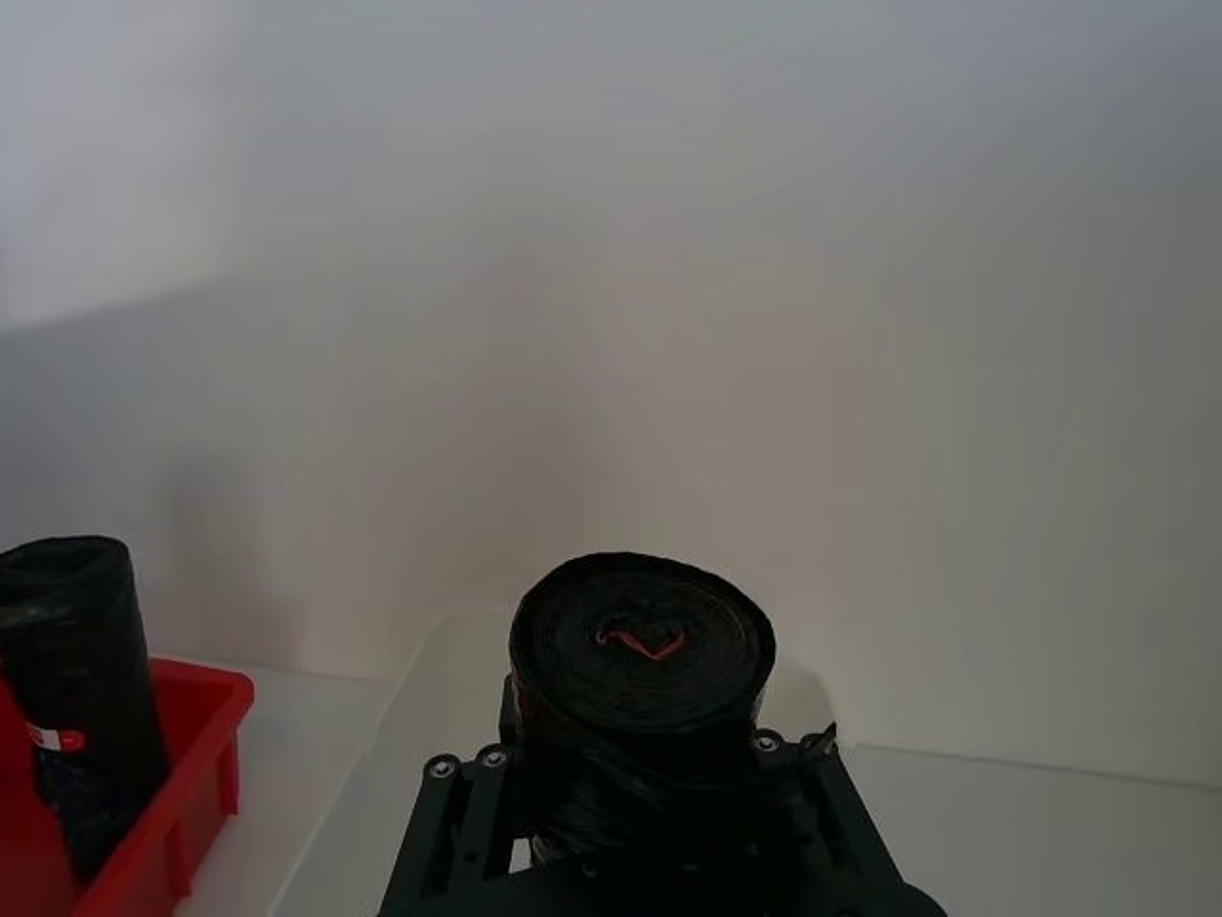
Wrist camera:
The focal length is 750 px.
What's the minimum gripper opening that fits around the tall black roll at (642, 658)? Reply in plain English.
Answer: The tall black roll at (642, 658) has a width of 4.1 centimetres.
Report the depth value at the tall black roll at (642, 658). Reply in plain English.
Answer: From the lens, the tall black roll at (642, 658) is about 13.1 centimetres away.
